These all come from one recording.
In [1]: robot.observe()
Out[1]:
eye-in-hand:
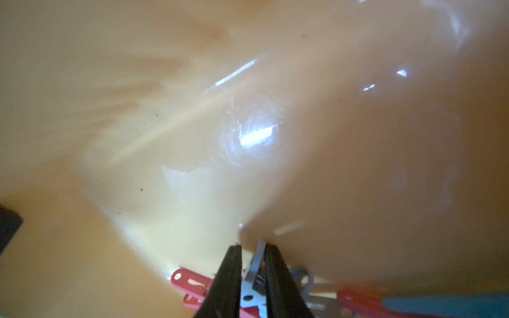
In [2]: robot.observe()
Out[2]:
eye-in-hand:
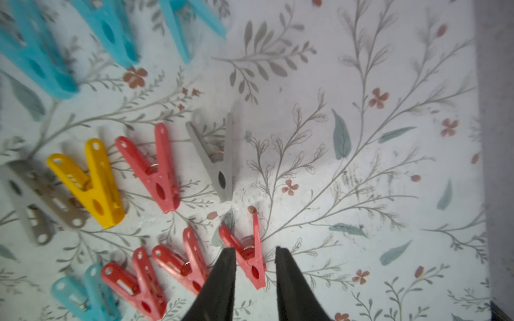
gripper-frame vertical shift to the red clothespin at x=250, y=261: 0.038 m down
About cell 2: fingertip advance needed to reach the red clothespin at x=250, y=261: 0.026 m
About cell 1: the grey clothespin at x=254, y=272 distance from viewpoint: 0.092 m
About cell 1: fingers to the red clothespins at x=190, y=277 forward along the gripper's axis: 0.016 m
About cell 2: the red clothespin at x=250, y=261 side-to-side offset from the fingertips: 0.004 m to the left
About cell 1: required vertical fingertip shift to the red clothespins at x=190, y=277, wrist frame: 0.044 m down
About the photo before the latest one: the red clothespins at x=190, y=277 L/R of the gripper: Left
